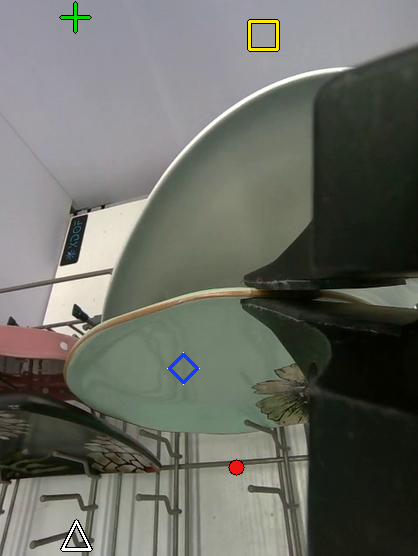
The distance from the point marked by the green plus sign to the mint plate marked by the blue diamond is 46.1 cm.
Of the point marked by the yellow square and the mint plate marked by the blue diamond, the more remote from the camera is the point marked by the yellow square.
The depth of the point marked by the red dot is 32.9 cm.
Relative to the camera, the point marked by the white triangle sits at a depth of 32.5 cm.
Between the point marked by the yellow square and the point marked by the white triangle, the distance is 61.6 cm.
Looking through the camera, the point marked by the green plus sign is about 42.2 cm away.
